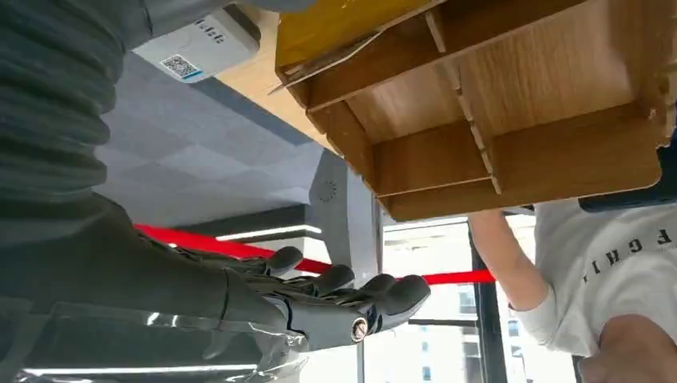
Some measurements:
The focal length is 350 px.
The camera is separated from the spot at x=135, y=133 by 2.08 m.
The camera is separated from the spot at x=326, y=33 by 0.21 m.
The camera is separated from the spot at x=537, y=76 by 0.24 m.
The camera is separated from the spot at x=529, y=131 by 0.27 m.
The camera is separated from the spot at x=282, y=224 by 3.43 m.
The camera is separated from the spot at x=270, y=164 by 2.51 m.
